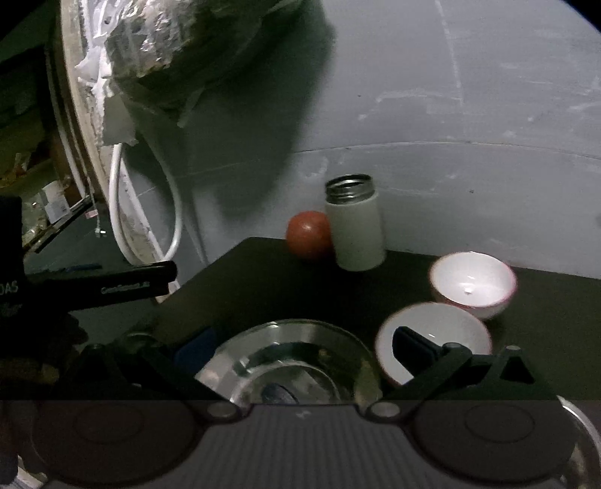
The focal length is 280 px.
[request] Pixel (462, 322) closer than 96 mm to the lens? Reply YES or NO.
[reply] NO.
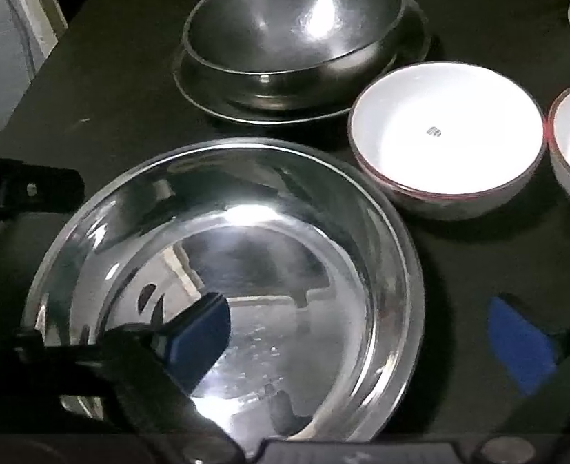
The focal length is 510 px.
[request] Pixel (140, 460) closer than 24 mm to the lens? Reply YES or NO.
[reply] NO.
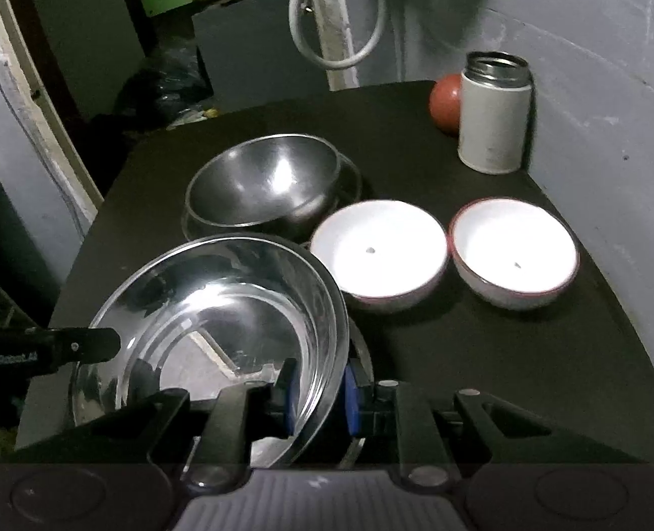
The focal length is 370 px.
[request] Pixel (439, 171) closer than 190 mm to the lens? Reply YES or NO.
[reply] NO.
